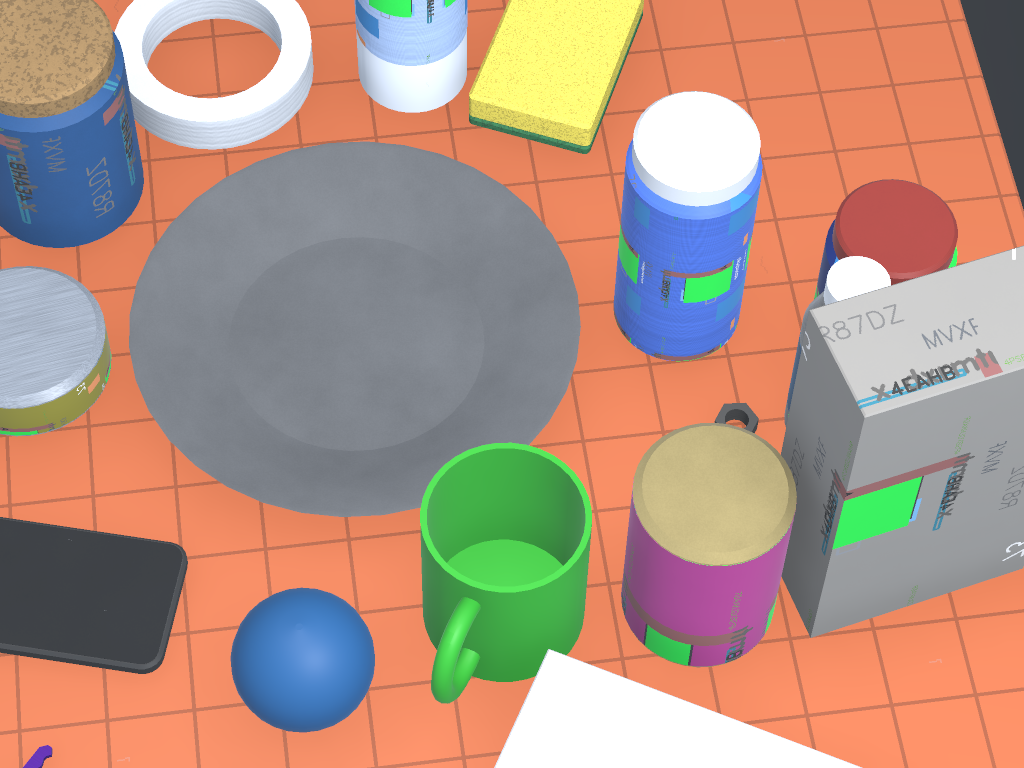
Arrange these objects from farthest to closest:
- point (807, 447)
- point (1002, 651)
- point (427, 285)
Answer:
point (427, 285), point (1002, 651), point (807, 447)

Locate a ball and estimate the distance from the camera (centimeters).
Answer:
(302, 660), 117.5 centimeters

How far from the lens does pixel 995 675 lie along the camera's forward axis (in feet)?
4.09

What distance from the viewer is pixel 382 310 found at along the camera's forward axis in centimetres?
134.9

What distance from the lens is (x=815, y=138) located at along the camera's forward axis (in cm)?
141.9

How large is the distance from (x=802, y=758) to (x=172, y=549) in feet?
1.05

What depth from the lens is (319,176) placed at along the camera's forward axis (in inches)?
54.27

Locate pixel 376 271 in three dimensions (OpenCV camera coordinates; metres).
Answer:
(-0.071, -0.059, 1.362)

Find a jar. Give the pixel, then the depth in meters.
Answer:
(686,225), 1.234 meters

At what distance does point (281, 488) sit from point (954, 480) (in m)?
0.33

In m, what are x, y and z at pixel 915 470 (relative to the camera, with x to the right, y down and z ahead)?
(0.177, 0.038, 1.143)

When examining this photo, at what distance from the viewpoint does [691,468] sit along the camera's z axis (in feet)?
3.86

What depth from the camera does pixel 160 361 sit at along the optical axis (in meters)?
1.31

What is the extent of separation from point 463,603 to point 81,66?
33.4 cm

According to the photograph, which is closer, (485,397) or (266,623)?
(266,623)

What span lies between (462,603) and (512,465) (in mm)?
78

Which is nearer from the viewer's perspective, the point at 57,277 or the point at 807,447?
the point at 807,447

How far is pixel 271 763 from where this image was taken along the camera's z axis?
1.22m

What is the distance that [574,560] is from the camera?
1.17 metres
